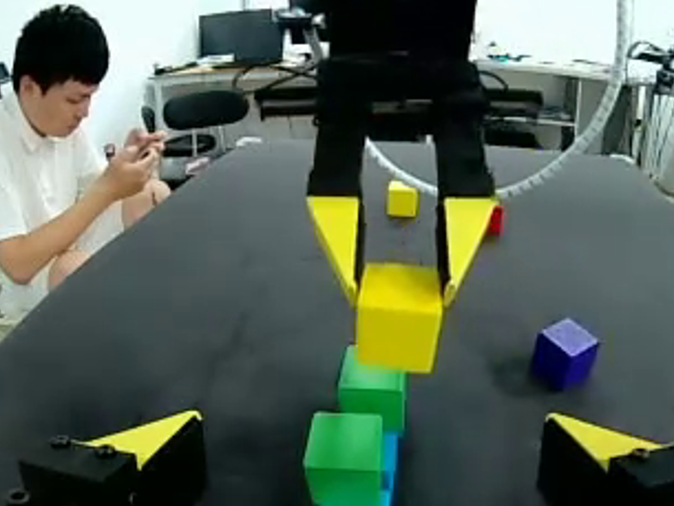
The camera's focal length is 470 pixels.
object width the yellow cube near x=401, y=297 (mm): 31
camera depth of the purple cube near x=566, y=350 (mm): 265
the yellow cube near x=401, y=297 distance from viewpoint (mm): 171
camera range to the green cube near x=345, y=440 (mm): 181
